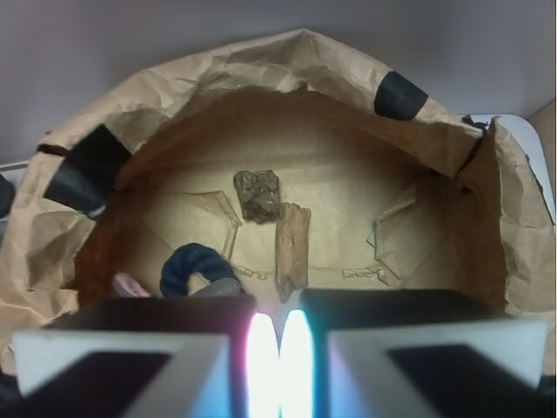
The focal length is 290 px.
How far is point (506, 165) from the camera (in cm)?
9.8
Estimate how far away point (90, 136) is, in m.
0.12
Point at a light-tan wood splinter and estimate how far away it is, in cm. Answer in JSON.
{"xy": [291, 246], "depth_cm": 20.3}
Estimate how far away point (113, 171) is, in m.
0.13
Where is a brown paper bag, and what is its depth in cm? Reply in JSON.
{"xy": [218, 78], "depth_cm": 12.9}
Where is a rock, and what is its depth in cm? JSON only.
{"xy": [258, 193], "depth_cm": 20.7}
